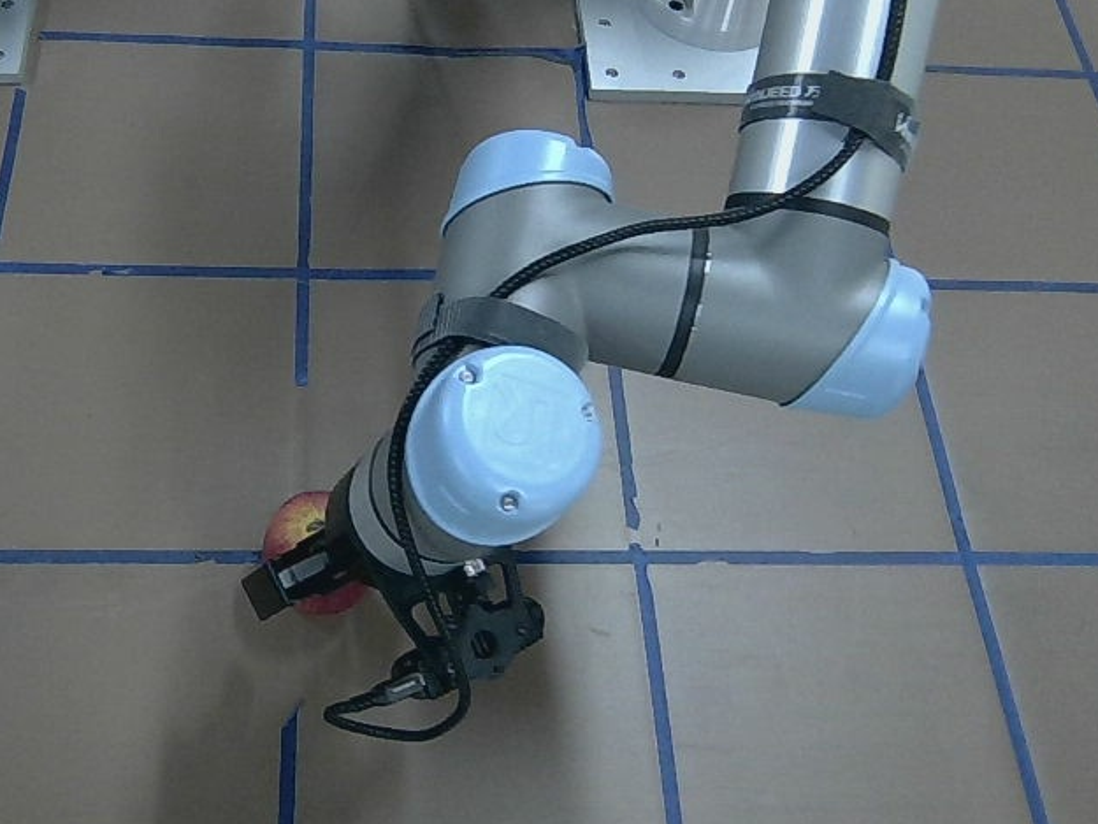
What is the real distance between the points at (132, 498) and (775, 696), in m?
0.463
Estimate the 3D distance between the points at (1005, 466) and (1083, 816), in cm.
24.9
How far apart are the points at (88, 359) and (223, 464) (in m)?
0.140
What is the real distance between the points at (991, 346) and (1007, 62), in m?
0.320
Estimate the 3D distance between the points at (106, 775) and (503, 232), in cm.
45.2
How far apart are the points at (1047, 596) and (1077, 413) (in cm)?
16.2
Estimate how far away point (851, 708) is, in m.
0.821
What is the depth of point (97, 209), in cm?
99.5
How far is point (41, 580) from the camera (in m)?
0.836
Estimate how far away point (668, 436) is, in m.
0.912
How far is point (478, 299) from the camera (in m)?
0.537
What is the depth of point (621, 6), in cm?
112.1
